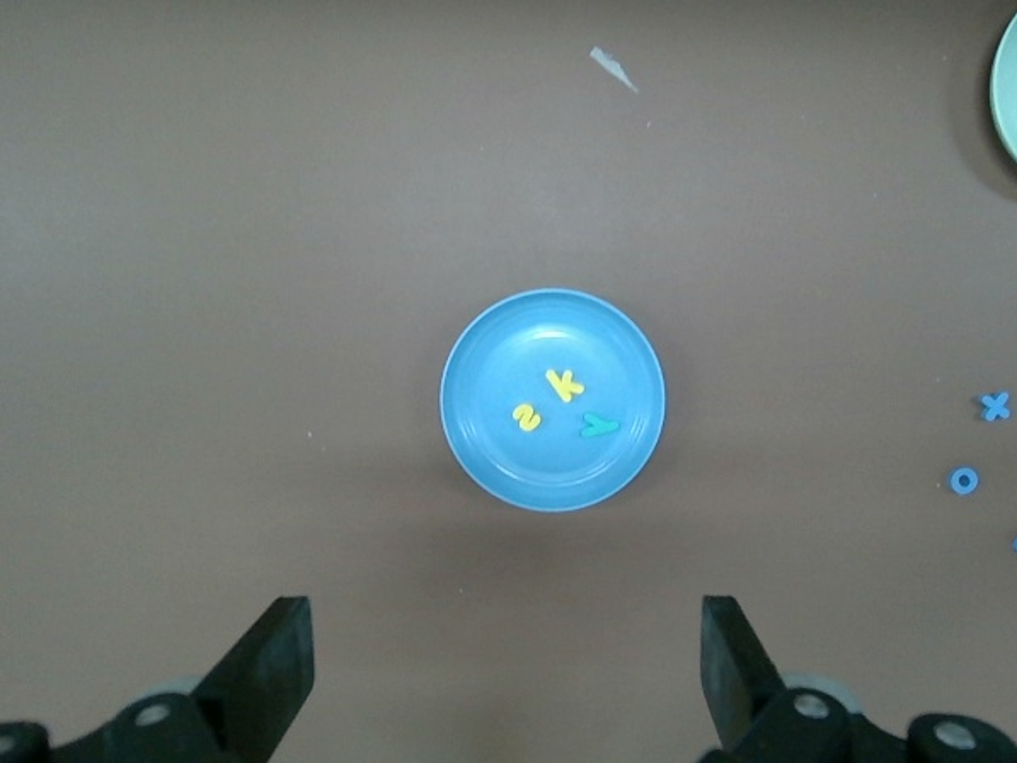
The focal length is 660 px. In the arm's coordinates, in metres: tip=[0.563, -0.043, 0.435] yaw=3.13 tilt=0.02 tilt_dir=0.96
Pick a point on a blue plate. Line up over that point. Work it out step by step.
Blue plate: pixel (554, 389)
Spot straight below the gripper: (545, 380)
Gap right in the picture: about 0.009 m
Gap up in the picture: about -0.007 m
Picture right, in the arm's axes = (cos(yaw), sin(yaw)) = (cos(3.13), sin(3.13)) = (-1.000, 0.012)
Picture up, in the arm's axes = (-sin(yaw), cos(yaw)) = (-0.012, -1.000)
Move = gap right * picture right + gap up * picture up = 0.009 * (-1.000, 0.012) + (-0.007) * (-0.012, -1.000) = (-0.009, 0.007) m
Goal = tip + move = (0.563, -0.043) + (-0.009, 0.007) = (0.554, -0.036) m
Length of the move = sqrt((-0.009)^2 + 0.007^2) = 0.011 m
Lined up before moving (within 0.02 m)? 0.011 < 0.02, so yes
